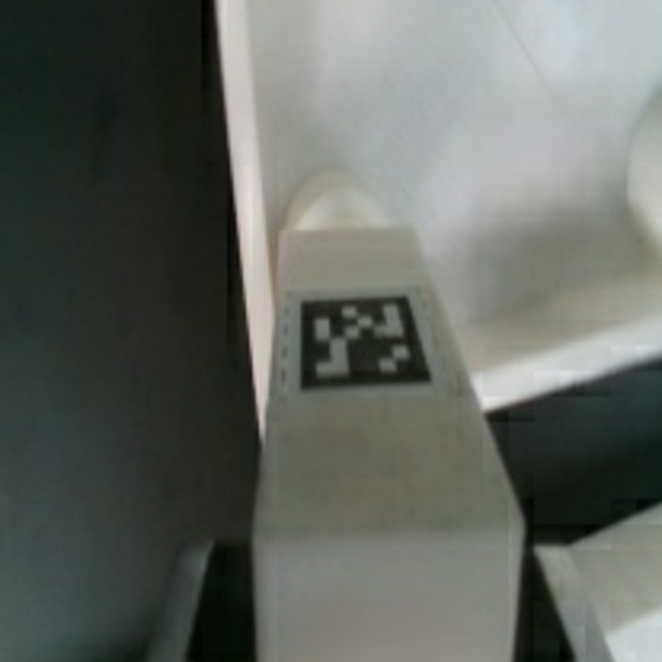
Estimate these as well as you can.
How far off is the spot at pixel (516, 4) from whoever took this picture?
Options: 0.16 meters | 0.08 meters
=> 0.16 meters
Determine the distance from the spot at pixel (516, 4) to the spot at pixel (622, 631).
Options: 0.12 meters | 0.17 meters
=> 0.12 meters
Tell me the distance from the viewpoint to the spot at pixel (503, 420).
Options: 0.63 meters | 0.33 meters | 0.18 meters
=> 0.18 meters
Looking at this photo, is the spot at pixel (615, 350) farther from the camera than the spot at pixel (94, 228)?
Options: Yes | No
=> Yes
